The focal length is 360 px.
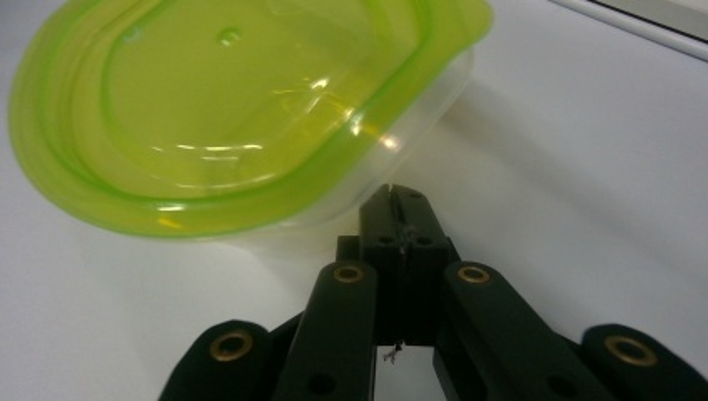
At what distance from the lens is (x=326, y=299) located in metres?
0.07

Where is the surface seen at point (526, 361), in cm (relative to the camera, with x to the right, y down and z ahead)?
(2.4, 2.2, 5.0)

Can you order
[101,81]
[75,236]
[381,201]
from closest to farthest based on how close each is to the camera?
[381,201], [75,236], [101,81]

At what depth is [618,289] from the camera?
104 mm

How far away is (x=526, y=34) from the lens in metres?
0.15

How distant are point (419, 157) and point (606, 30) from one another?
0.315 feet

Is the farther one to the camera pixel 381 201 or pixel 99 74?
pixel 99 74

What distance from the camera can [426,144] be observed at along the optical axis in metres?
0.14

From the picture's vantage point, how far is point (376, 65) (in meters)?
0.14

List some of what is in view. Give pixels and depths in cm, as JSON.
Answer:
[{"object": "tub", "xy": [251, 117], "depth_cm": 14.2}]

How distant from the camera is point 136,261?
0.435 ft

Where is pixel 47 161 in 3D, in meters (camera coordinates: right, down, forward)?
(-0.127, -0.016, 0.149)

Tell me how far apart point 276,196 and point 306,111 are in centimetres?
4.0

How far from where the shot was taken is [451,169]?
0.424 ft

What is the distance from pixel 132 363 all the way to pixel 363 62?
0.445 ft

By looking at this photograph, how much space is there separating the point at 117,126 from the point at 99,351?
0.09 meters

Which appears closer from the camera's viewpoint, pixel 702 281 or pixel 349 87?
pixel 702 281

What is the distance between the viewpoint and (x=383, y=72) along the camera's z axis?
0.463ft
